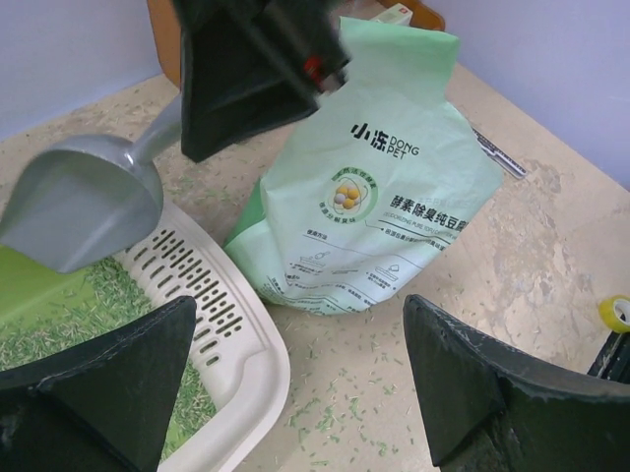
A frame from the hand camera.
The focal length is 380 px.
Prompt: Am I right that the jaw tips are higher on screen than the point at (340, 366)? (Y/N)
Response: Y

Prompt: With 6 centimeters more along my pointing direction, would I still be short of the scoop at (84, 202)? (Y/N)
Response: Y

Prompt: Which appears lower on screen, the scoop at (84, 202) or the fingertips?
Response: the fingertips

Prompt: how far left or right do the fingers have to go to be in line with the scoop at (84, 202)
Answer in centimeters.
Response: 15.3 centimeters to the left

